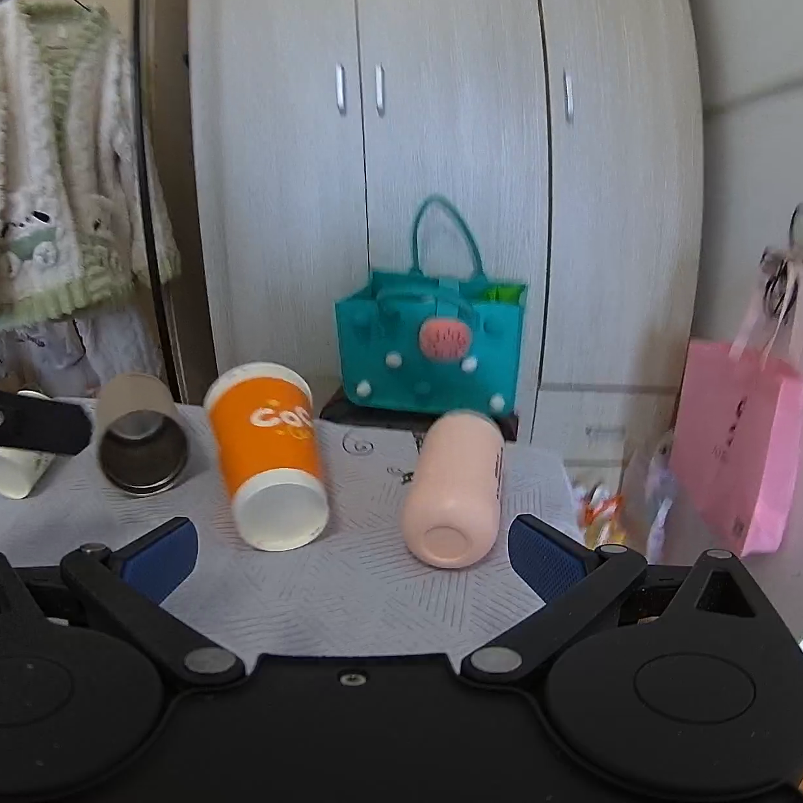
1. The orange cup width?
6.8 cm
